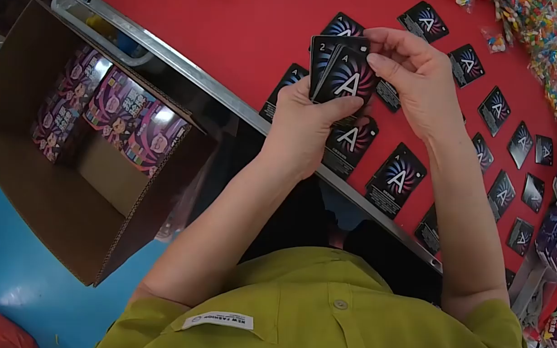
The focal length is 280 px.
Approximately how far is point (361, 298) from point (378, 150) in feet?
0.655

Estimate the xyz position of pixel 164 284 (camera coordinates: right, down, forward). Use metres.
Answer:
(-0.123, 0.113, 0.261)

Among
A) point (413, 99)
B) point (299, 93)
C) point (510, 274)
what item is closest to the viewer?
point (413, 99)

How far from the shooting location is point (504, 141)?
37.2 centimetres

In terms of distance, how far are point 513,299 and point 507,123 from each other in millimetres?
370

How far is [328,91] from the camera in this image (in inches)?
10.45

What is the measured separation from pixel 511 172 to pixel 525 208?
8.9 cm

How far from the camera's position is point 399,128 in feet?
1.153

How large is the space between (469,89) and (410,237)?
0.861 feet

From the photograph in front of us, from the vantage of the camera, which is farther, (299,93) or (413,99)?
(299,93)

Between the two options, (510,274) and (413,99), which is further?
(510,274)

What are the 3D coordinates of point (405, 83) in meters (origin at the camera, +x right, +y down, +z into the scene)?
(0.113, -0.085, 0.227)

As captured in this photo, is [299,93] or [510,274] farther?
[510,274]

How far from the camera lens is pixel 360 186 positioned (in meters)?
0.353

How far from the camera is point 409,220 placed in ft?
1.175

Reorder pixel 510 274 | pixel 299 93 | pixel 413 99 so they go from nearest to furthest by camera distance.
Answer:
1. pixel 413 99
2. pixel 299 93
3. pixel 510 274

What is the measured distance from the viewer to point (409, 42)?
0.223 m

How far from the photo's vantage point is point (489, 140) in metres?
0.370

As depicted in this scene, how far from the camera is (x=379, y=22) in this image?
346 millimetres

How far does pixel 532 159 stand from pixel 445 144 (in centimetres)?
37.8

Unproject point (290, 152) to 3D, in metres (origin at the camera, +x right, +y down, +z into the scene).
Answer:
(0.010, -0.020, 0.251)

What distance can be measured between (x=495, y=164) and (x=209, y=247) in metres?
0.460

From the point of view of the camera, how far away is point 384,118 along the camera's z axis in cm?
35.0
